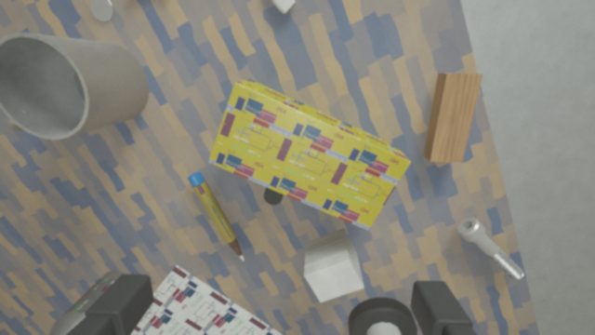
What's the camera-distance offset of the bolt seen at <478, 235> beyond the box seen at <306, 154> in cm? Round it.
5 centimetres.

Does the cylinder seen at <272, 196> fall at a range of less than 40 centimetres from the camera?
Yes.

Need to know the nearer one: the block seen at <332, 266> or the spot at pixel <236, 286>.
The block seen at <332, 266>.

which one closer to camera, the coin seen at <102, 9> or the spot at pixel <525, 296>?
The coin seen at <102, 9>.

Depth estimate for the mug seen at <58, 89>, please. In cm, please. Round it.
28 centimetres.

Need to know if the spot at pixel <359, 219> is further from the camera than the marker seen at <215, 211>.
No.

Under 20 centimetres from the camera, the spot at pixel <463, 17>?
No.

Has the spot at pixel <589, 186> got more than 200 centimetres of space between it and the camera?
No.

